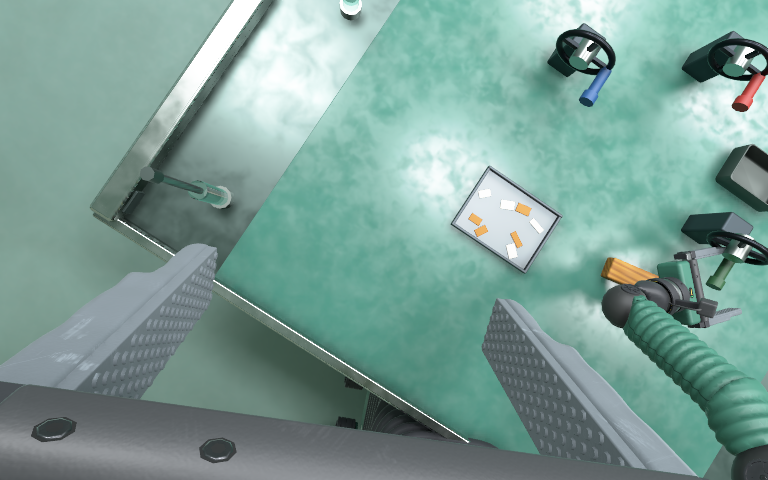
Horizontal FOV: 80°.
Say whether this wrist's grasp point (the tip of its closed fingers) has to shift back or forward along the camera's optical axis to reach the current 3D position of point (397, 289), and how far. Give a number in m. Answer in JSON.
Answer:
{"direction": "forward", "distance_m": 0.755}

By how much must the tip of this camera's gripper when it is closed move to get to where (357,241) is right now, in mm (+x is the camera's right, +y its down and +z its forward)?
(-43, -21, 748)

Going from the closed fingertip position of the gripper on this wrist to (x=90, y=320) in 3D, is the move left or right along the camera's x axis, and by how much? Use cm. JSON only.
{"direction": "left", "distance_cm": 5.6}

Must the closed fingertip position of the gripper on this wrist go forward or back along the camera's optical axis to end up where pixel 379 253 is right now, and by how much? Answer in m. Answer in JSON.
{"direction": "forward", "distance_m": 0.752}

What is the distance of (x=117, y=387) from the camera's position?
0.333 ft

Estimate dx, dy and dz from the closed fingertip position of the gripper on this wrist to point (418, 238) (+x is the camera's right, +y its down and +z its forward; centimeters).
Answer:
(8.2, -2.7, 75.8)

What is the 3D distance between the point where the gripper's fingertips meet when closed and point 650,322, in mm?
671

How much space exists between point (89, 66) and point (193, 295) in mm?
1975

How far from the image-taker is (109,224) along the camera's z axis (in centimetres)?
87.3

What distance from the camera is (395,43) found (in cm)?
93.7

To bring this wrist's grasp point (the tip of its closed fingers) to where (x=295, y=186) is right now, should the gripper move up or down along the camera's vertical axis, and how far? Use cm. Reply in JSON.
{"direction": "up", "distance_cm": 13.1}

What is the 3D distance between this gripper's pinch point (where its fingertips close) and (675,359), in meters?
0.641

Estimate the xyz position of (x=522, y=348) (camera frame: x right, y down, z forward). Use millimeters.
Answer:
(47, 37, 155)

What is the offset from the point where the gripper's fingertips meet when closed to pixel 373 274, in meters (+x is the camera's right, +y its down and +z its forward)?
(-0.010, 0.046, 0.751)

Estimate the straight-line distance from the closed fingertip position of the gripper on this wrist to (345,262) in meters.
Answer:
0.749

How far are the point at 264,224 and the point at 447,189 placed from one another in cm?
37.7

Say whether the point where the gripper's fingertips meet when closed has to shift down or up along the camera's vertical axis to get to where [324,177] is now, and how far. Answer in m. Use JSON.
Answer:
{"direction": "up", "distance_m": 0.150}

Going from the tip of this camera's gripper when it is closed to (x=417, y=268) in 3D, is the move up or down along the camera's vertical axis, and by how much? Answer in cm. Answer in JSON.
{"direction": "down", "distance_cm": 3.4}

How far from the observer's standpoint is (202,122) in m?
0.910

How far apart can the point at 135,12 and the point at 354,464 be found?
2086 millimetres
